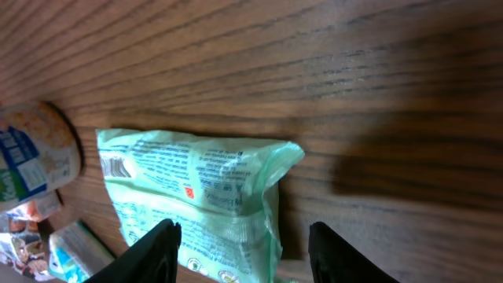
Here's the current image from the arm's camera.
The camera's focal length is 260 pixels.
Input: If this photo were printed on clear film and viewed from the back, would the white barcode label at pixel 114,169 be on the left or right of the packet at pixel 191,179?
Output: Right.
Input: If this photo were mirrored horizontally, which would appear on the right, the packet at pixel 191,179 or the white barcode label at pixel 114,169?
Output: The white barcode label.
